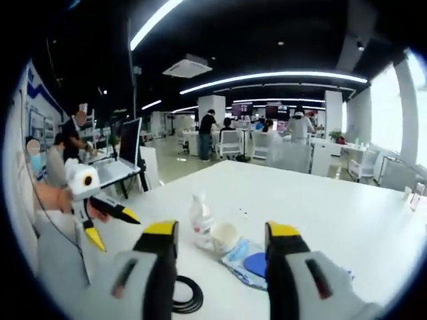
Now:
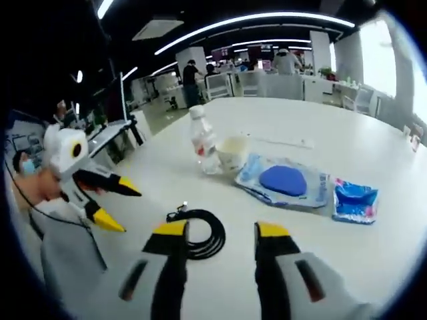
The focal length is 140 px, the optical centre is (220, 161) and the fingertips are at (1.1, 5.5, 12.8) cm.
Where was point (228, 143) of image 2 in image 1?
[222, 229]
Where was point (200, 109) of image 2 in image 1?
[202, 195]
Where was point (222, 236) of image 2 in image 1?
[200, 301]
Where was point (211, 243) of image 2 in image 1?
[189, 304]
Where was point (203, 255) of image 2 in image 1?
[181, 311]
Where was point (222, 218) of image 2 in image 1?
[203, 287]
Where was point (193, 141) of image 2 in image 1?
[191, 220]
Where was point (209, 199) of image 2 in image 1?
[196, 269]
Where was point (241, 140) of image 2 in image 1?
[234, 228]
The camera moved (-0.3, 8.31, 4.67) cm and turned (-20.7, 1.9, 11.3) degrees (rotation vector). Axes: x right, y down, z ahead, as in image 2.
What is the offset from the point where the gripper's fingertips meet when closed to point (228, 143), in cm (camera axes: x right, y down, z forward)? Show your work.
Match in image 1: (222, 229)
Lens distortion: too large to triangulate
Estimated depth ≈ 32.6 cm
Right of the camera ≈ 2.0 cm
Down from the camera ≈ -4.4 cm
Offset = (right, down, depth) − fingertips = (2.0, -4.4, 32.6) − (1.1, 5.5, 12.8) = (0.9, -9.9, 19.8) cm
Would the fingertips close on that exact spot? no
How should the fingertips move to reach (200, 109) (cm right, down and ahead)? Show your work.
Match in image 1: (202, 195)
Lens distortion: too large to triangulate
Estimated depth ≈ 28.2 cm
Right of the camera ≈ -4.2 cm
Down from the camera ≈ -11.1 cm
Offset = (right, down, depth) − fingertips = (-4.2, -11.1, 28.2) − (1.1, 5.5, 12.8) = (-5.3, -16.6, 15.4) cm
Would the fingertips close on that exact spot? no
